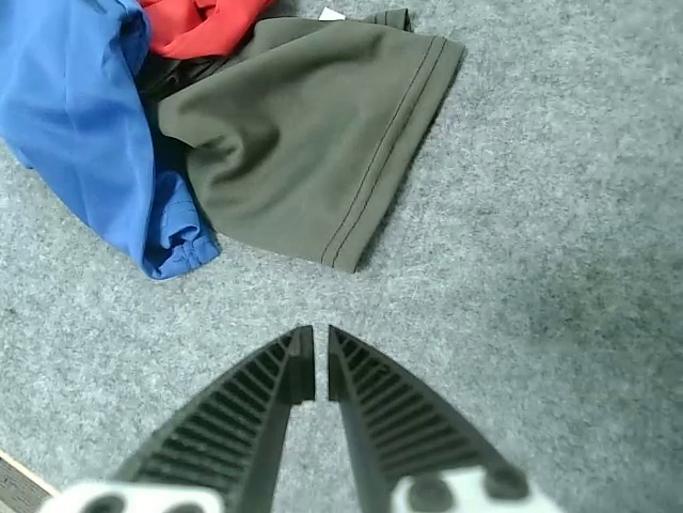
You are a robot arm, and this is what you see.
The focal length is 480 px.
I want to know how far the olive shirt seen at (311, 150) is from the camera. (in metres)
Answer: 0.273 m
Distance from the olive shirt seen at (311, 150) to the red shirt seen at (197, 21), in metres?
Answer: 0.101 m
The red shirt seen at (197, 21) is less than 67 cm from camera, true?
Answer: yep
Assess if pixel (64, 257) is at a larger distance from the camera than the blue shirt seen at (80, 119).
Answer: yep
